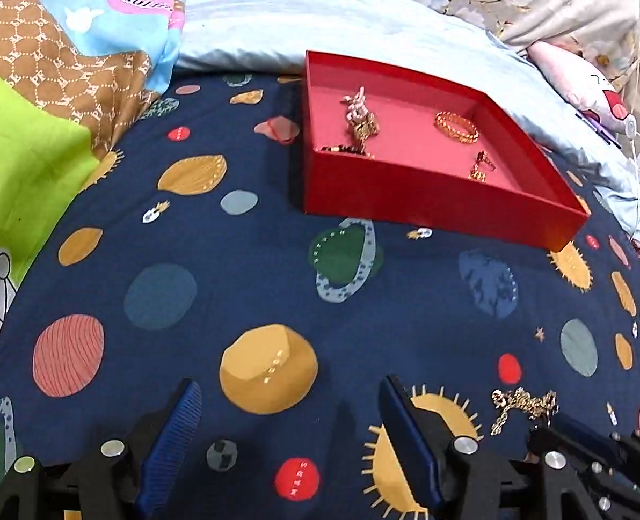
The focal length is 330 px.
Give the depth of the gold watch at (359, 117) relative to the camera. Use metres. Answer in a sentence.
The z-distance from the camera to the gold watch at (359, 117) is 0.312 m.
Give the depth of the pale blue pillow at (260, 26) relative to the camera. Use metres. Answer in a sentence.
The z-distance from the camera to the pale blue pillow at (260, 26) is 0.418 m.
Give the depth of the surface at (208, 461) relative to the camera. Use metres. Answer in a sentence.
The z-distance from the camera to the surface at (208, 461) is 0.116 m.
Give the depth of the surface at (46, 425) relative to the camera. Use metres. Answer in a sentence.
The z-distance from the camera to the surface at (46, 425) is 0.104 m.
Give the depth of the red tray at (422, 202) relative to the camera. Use metres. Answer in a sentence.
The z-distance from the camera to the red tray at (422, 202) is 0.211 m.
Give the depth of the surface at (447, 312) relative to the camera. Use metres. Answer in a sentence.
The z-distance from the camera to the surface at (447, 312) is 0.187 m.
